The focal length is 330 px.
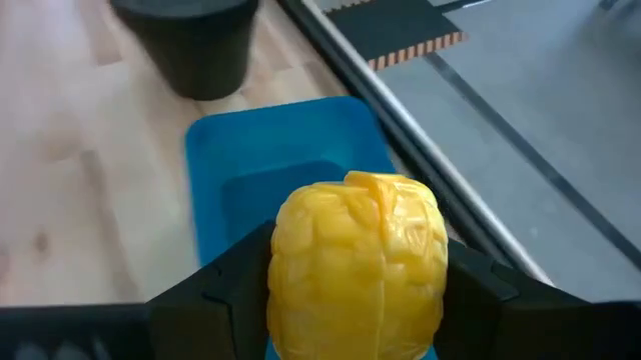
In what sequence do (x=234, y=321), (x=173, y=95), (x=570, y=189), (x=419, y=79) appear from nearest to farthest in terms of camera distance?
(x=234, y=321)
(x=173, y=95)
(x=570, y=189)
(x=419, y=79)

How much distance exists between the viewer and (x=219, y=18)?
22.0 centimetres

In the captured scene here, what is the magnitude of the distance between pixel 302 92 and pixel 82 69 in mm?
210

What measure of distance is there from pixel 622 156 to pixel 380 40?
122.1 centimetres

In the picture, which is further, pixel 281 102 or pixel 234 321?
pixel 281 102

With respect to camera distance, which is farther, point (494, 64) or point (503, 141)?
point (494, 64)

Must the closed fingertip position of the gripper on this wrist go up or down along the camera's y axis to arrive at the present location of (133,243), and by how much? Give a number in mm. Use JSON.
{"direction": "down", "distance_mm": 28}

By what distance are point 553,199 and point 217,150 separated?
148.7 centimetres

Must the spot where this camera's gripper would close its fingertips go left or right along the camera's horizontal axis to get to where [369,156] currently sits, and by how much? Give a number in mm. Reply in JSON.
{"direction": "right", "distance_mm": 28}

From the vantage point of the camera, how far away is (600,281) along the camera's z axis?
115.6 cm

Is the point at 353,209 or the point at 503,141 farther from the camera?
the point at 503,141

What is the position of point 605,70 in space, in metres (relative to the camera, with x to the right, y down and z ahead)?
(1.540, -0.580, 1.728)

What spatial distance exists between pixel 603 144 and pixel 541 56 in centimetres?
58.0

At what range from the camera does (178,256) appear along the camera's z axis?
0.756ft

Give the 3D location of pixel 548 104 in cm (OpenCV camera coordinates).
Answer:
(112.1, -36.2, 157.1)

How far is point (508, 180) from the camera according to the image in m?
1.330

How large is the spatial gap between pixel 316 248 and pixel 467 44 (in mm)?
1990

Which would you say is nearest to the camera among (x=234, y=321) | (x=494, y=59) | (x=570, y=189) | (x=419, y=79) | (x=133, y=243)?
(x=234, y=321)

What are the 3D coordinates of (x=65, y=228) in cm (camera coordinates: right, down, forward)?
(-18.1, 3.6, 23.1)

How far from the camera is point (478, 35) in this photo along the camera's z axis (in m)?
1.786

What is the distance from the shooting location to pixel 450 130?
4.691 ft

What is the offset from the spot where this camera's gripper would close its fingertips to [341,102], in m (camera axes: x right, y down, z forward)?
(0.006, -0.073, 0.122)

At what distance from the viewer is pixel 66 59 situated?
1.018 feet

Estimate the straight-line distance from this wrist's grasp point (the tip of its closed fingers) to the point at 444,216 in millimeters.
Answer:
182

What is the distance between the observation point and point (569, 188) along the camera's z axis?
1.343 metres

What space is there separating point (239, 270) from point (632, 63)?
8.273 ft

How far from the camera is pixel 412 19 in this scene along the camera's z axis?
1709 millimetres
